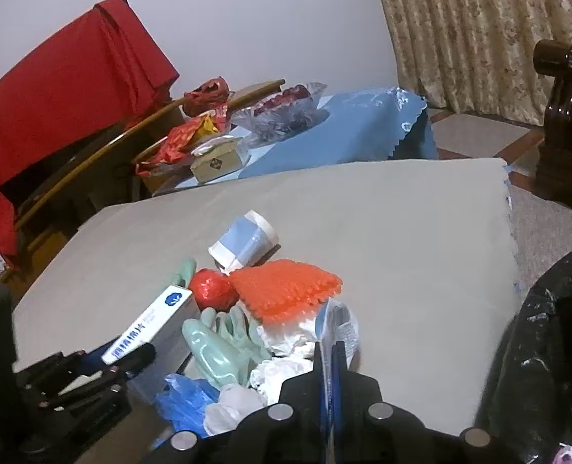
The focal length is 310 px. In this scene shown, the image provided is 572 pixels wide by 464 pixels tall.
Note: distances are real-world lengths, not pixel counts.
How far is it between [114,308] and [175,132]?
616mm

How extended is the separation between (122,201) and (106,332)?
1.263 metres

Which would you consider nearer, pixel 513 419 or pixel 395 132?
pixel 513 419

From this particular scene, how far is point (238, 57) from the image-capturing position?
1.690 m

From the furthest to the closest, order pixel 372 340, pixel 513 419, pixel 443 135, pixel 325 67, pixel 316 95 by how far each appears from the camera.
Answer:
pixel 325 67
pixel 443 135
pixel 316 95
pixel 372 340
pixel 513 419

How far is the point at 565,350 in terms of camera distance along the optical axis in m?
0.130

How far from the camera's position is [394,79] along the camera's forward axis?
221.6 centimetres

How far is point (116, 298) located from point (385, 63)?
2.453 m

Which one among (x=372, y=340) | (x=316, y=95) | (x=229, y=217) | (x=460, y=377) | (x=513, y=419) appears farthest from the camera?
(x=316, y=95)

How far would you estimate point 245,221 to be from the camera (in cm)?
36.0

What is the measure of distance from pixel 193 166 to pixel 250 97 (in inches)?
35.11

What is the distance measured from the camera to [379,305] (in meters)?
0.247

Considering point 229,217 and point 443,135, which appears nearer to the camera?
point 229,217

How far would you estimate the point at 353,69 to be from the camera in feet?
6.713

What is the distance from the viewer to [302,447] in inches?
2.59

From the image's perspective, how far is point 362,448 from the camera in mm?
62

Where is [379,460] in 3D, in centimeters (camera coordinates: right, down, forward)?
(2.1, 5.5, 5.8)

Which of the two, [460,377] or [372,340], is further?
[372,340]

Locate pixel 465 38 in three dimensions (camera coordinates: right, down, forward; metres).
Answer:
(1.095, -1.334, 1.501)

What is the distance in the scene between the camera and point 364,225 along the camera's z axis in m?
0.345

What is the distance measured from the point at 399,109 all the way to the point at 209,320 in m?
0.824

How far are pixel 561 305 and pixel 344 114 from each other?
703 millimetres

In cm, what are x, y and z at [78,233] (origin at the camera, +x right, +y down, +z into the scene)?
(-77.7, -2.2, 97.2)
